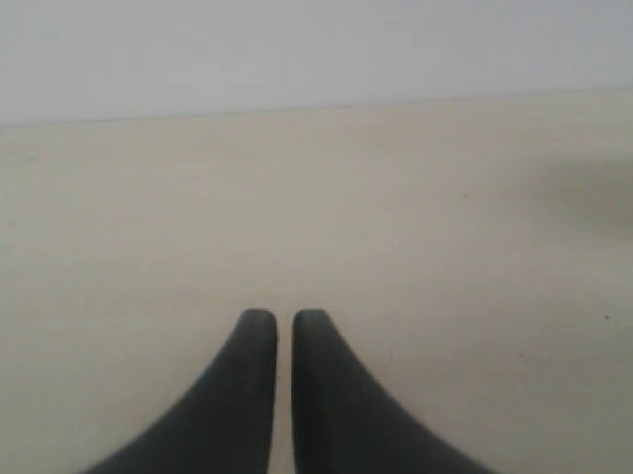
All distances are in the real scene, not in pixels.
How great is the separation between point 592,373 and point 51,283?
13.55 inches

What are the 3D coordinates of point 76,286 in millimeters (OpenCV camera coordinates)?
(-164, 34, 447)

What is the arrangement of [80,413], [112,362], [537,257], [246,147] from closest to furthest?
[80,413]
[112,362]
[537,257]
[246,147]

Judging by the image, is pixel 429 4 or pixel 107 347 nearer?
pixel 107 347

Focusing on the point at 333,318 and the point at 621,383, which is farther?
the point at 333,318

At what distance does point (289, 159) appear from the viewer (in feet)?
1.924

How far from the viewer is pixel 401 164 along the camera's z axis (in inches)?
22.45

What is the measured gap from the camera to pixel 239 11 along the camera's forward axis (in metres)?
0.609

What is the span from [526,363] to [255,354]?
31.2 cm

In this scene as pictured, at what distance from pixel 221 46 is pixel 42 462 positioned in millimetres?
421

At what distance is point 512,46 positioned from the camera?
0.653 m

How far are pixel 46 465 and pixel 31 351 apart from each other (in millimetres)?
88

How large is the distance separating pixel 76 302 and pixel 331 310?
16.9 cm

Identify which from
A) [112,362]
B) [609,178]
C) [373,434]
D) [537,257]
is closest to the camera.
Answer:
[373,434]

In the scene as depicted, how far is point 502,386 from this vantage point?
36.4 centimetres

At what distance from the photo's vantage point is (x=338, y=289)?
1.427 ft

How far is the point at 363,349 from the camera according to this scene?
0.390m

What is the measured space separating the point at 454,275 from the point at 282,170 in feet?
0.641

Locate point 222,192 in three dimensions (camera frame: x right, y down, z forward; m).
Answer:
(-0.078, -0.037, 0.543)

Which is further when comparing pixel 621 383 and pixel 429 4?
pixel 429 4

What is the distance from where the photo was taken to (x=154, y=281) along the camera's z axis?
449mm

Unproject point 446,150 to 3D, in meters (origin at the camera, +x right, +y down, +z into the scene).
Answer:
(0.117, -0.078, 0.591)

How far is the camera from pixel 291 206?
0.521 meters
